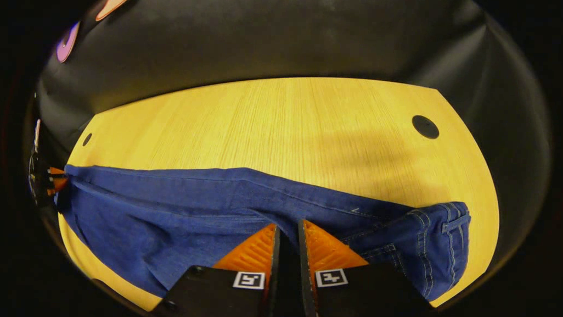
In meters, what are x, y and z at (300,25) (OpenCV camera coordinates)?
(0.028, -0.235, 0.201)

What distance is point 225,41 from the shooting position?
8.94 inches

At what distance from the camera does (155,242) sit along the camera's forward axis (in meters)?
0.14

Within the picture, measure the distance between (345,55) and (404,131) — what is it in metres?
0.19

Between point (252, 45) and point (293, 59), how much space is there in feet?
0.27

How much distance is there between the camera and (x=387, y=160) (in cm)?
20.5

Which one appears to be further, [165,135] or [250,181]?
[165,135]

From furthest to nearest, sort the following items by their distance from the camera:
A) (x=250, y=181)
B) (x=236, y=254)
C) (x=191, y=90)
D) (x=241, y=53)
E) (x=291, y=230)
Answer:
(x=191, y=90), (x=241, y=53), (x=250, y=181), (x=291, y=230), (x=236, y=254)

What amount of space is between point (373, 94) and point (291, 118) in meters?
0.17

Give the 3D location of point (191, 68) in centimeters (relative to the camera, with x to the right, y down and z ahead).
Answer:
(-18.4, -20.1, 27.9)

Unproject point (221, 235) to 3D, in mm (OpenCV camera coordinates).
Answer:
(-59, 86, 152)

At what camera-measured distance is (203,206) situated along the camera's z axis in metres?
0.17

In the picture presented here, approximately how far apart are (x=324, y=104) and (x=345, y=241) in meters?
0.23

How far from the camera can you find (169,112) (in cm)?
29.7

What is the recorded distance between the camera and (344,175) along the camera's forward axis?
0.20 meters

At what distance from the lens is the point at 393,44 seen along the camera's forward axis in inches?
8.42

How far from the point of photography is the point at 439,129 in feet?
0.74

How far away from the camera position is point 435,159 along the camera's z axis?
0.19 meters

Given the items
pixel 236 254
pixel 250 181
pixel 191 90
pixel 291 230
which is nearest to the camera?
pixel 236 254

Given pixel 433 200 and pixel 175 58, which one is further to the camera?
pixel 175 58

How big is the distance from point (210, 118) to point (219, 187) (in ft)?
0.48

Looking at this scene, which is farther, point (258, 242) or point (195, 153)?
point (195, 153)

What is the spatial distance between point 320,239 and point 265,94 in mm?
272
